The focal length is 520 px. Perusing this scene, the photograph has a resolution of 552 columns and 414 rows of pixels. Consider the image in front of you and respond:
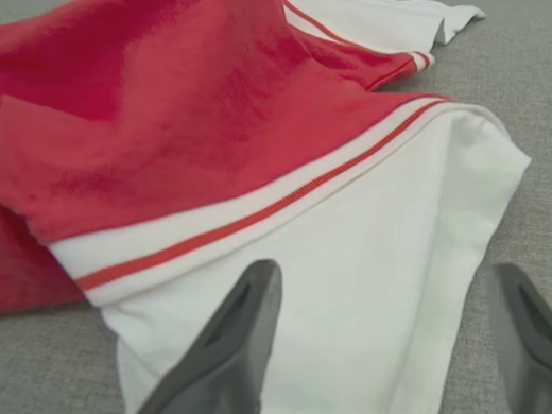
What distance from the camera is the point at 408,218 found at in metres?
0.148

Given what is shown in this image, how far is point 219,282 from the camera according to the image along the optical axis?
146 mm

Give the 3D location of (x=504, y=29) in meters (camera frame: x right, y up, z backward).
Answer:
(0.135, 0.106, -0.299)

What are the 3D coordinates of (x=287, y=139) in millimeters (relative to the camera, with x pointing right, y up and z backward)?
(4, 23, -183)

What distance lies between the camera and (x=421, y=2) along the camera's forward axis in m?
0.330

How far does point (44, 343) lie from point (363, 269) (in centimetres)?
9.7

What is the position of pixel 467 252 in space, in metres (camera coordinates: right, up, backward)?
(0.061, -0.014, -0.160)

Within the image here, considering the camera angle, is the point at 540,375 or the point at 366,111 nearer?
the point at 540,375

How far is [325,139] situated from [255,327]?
102 mm

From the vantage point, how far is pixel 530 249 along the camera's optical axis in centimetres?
16.8

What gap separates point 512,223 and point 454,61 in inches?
4.79

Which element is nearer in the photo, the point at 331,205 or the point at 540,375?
the point at 540,375

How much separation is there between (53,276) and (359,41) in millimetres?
178

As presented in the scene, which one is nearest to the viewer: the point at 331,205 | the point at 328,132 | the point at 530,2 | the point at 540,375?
the point at 540,375

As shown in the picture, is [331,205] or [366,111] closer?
[331,205]

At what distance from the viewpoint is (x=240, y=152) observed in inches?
6.98

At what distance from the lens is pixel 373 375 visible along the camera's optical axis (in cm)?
12.4

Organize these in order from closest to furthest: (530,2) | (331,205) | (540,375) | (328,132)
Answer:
(540,375) → (331,205) → (328,132) → (530,2)

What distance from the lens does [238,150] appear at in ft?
0.582

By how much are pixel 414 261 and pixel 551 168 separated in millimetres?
96

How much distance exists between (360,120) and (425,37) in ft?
0.338

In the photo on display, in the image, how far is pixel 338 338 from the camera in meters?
0.131

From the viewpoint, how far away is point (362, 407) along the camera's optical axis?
0.121 metres
